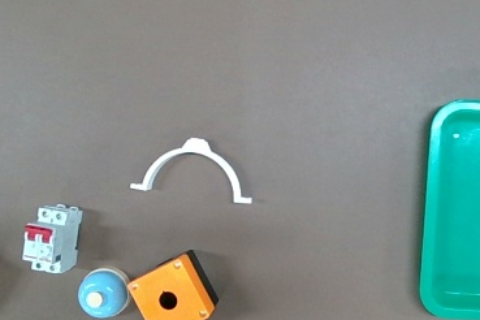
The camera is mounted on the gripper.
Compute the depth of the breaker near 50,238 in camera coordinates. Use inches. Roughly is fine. The camera sees the breaker near 50,238 at a depth of 23in.
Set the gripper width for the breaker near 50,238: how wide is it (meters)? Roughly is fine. The breaker near 50,238 is approximately 0.06m in width.
